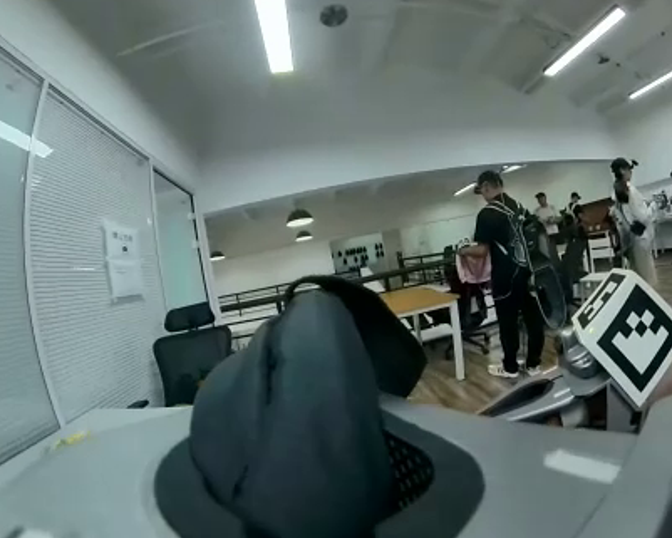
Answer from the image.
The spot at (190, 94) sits 2.3 m from the camera.
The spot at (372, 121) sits 2.9 m from the camera.
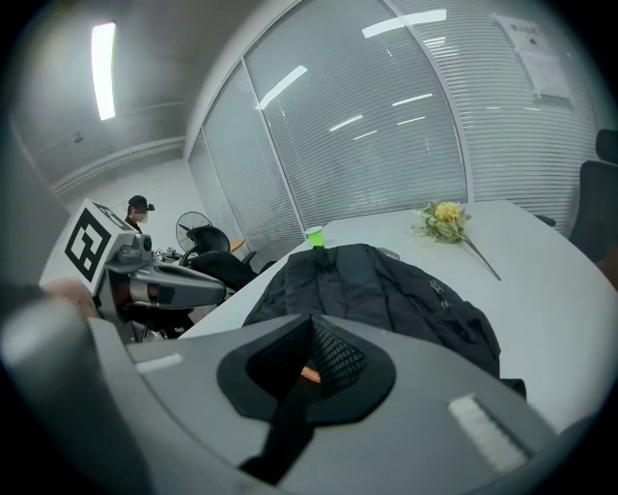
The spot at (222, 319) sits 0.3 m from the camera.
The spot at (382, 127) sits 0.6 m from the camera.
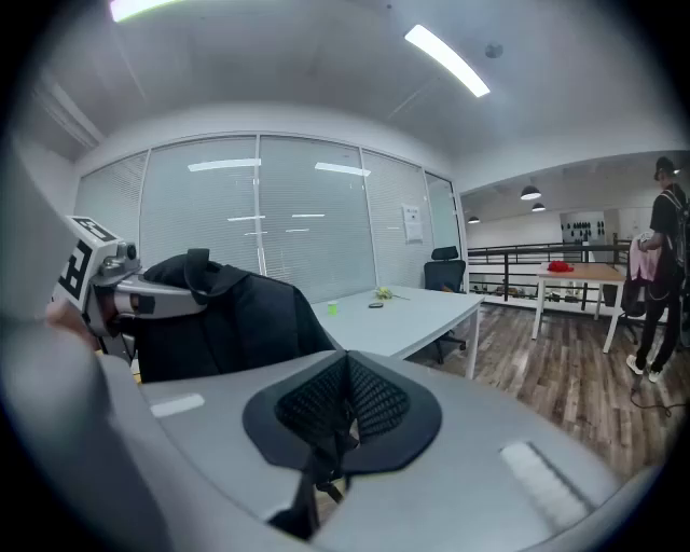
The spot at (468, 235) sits 3.6 m from the camera.
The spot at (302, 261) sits 1.4 m from the camera.
